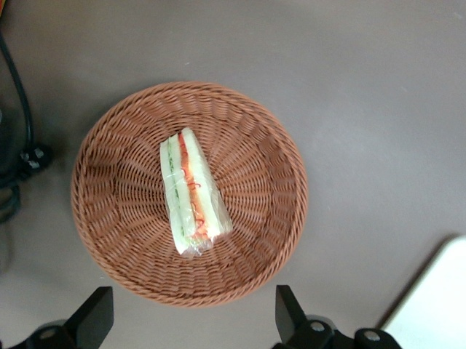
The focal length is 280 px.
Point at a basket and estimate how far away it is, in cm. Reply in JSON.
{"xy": [116, 240], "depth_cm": 38.1}
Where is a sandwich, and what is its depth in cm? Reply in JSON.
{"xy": [192, 193], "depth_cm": 30.8}
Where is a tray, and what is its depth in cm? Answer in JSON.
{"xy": [437, 305], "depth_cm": 46.4}
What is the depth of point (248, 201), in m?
0.397
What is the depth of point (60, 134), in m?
0.376
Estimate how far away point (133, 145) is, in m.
0.372
